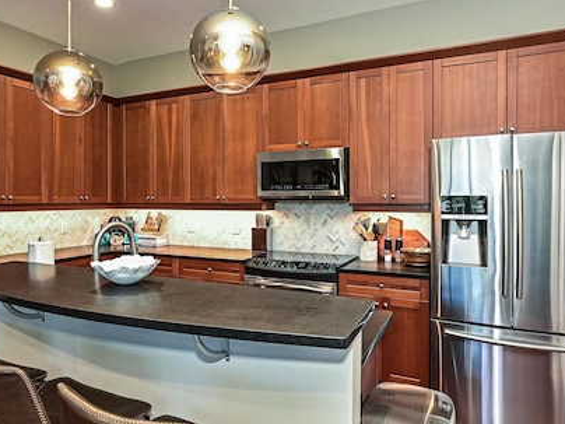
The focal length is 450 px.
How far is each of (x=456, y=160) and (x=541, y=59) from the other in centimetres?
98

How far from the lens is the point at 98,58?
503 centimetres

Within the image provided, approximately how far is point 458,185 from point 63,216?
12.7ft

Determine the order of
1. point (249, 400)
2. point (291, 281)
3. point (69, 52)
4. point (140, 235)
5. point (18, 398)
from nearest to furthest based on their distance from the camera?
point (18, 398)
point (249, 400)
point (69, 52)
point (291, 281)
point (140, 235)

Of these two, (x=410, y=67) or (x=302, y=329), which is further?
(x=410, y=67)

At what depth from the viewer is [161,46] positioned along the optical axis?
4.71 metres

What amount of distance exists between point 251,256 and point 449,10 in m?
2.65

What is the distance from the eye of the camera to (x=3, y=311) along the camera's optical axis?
2.12m

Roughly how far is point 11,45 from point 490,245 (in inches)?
172

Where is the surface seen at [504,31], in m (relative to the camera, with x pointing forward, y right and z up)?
(3.54, 1.68, 1.38)

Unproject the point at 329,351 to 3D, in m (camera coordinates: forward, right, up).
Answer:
(1.44, 0.14, -0.44)

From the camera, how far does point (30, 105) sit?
12.8 ft

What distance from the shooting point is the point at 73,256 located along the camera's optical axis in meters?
4.14

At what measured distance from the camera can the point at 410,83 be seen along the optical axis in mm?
3556

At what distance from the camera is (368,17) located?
3.98 m

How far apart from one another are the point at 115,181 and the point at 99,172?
0.72ft

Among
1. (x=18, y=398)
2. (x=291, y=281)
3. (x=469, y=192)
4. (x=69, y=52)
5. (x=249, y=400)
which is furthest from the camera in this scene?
(x=291, y=281)

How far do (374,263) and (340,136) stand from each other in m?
1.09

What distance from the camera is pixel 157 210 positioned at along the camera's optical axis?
16.7 ft

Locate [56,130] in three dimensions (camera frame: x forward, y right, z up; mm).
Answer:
(4198, -2189, 786)

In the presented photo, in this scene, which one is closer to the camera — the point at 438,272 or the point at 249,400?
the point at 249,400

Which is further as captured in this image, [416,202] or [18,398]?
[416,202]

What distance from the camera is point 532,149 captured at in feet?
9.05
